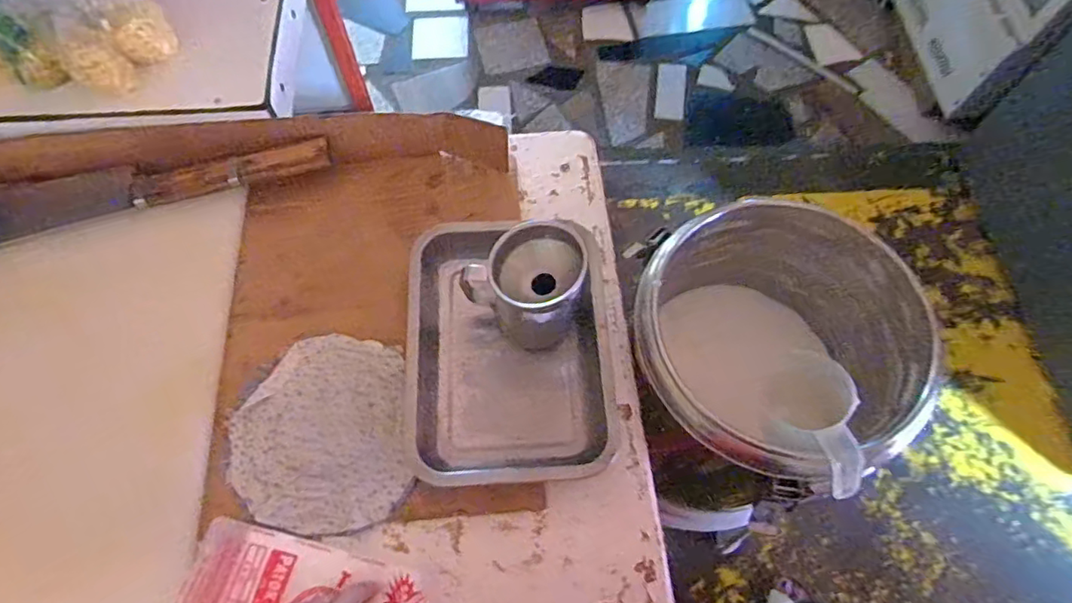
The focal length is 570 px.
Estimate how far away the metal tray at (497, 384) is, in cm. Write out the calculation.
Opposite edges: (512, 221), (512, 482)
Physical size: about 25.3 cm
Apparent size = 482 - 221 = 261 px
Depth = focal length * physical size / apparent size = 570 * 25.3 / 261 = 55.3 cm
